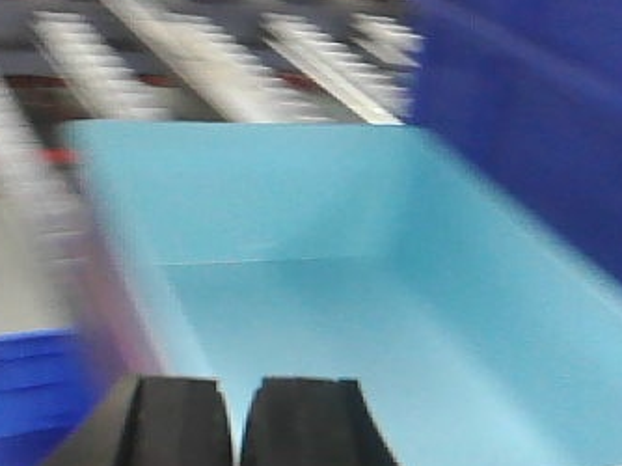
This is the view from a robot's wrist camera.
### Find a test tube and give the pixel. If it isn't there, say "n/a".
n/a

